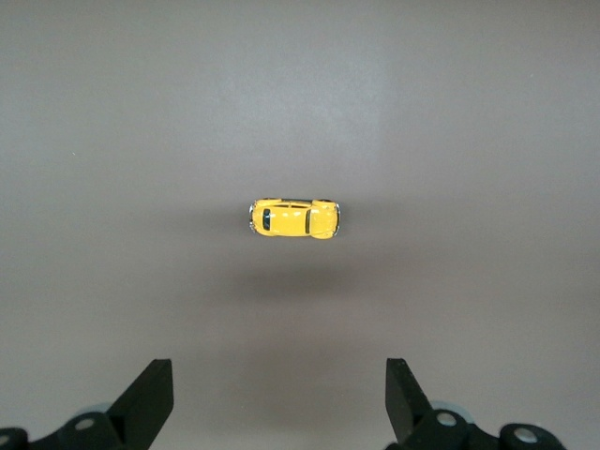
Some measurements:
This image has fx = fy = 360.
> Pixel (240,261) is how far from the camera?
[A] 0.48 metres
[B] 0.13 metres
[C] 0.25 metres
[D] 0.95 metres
A
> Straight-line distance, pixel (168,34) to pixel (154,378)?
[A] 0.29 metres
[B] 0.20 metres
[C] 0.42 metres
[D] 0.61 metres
C
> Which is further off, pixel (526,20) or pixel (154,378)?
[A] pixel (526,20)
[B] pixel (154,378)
A
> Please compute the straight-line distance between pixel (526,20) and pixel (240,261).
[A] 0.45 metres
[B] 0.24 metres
A
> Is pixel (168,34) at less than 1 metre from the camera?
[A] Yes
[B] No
A
